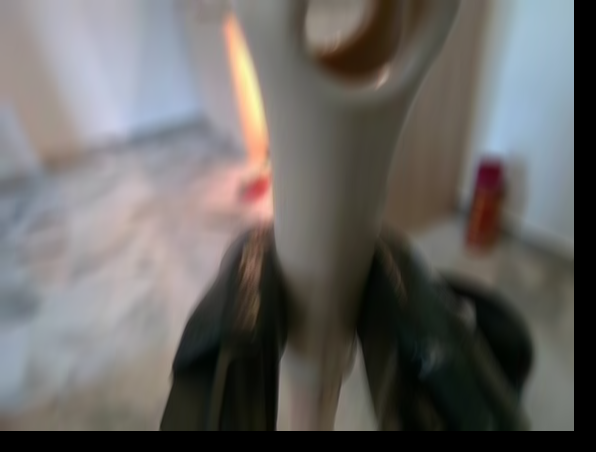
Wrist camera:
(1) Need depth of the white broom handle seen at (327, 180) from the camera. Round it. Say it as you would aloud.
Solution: six centimetres
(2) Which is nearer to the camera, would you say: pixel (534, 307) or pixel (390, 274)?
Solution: pixel (390, 274)
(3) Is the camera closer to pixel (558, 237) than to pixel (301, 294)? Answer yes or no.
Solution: no
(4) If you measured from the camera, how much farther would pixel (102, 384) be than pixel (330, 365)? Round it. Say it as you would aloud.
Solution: eighty-four centimetres
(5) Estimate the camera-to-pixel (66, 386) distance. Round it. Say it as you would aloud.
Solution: ninety-four centimetres
